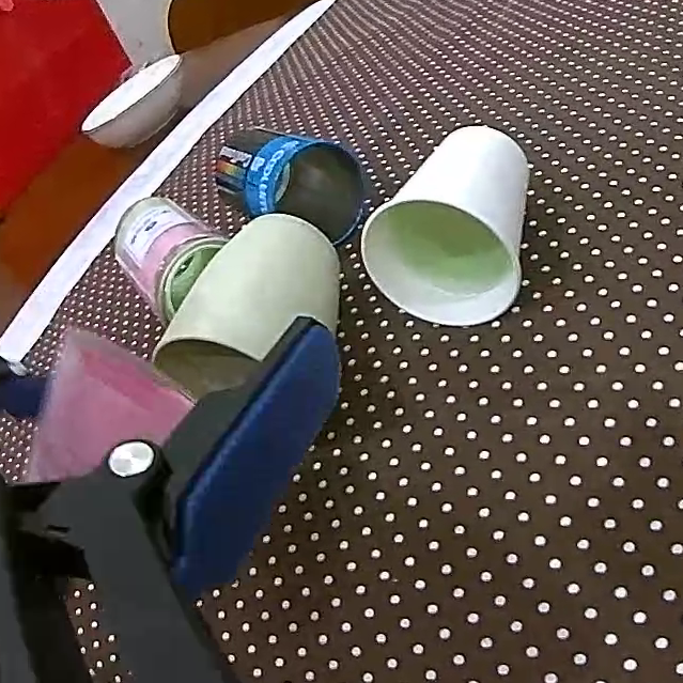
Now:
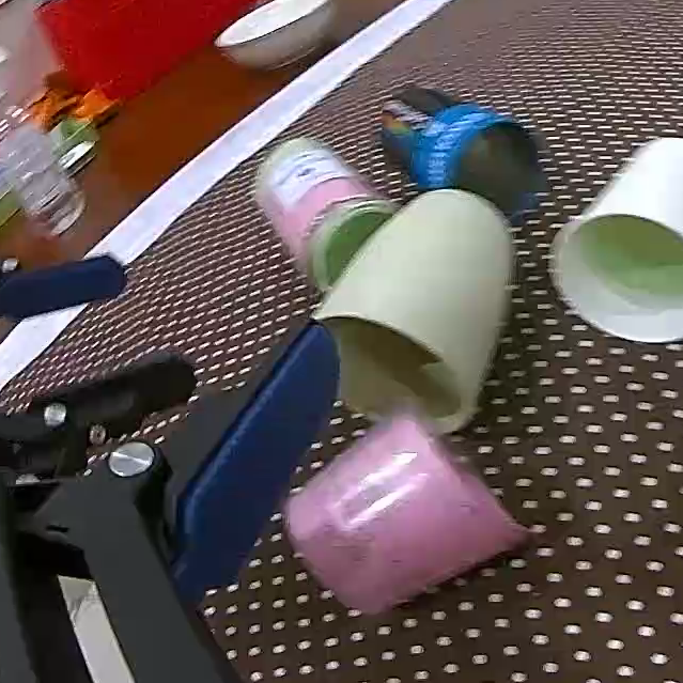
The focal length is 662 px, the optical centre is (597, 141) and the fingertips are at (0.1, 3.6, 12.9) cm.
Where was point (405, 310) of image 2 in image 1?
[237, 327]
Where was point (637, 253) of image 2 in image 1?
[445, 243]
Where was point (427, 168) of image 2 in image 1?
[255, 201]
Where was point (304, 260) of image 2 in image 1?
[157, 305]
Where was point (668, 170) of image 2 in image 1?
[463, 157]
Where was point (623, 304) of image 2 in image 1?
[440, 292]
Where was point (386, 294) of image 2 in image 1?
[219, 315]
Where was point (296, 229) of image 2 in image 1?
[148, 278]
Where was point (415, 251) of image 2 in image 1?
[243, 274]
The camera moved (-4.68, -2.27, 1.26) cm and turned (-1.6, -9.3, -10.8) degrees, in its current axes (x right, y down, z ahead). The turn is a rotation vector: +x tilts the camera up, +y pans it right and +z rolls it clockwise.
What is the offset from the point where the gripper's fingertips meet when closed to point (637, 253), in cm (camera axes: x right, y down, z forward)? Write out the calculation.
In image 1: (445, 243)
Lens distortion: small
Without the rotation = (445, 243) rotated by (1.6, 9.3, 10.8) degrees = (541, 202)
Disparity in x = 541 - 637 = -96 px
Pixels from centre = 541 - 597 = -56 px
Depth = (focal length * move right - pixels from centre * move ahead) / disparity = (662 * (-4.68) - (-56) * 1.26) / (-96) = (-3098.16 - (-70.56)) / (-96) = -3027.6 / (-96) = 31.5 cm
Right of the camera = (x - centre x) * depth / focal length = (637 - 597) * 31.5 / 662 = 1.9 cm
Down from the camera = (y - centre y) * depth / focal length = (253 - 141) * 31.5 / 662 = 5.3 cm
Offset = (right, down, depth) - fingertips = (1.9, 5.3, 31.5) - (0.1, 3.6, 12.9) = (1.8, 1.7, 18.6) cm
Would closing now pinch that exact spot? no
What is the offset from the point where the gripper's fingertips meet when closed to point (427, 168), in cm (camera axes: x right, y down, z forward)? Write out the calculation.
In image 1: (255, 201)
Lens distortion: too large to triangulate
Estimated depth: about 36.8 cm
Right of the camera: about -9.7 cm
Down from the camera: about 1.5 cm
Offset = (right, down, depth) - fingertips = (-9.7, 1.5, 36.8) - (0.1, 3.6, 12.9) = (-9.8, -2.1, 23.9) cm
Would closing now pinch that exact spot? no
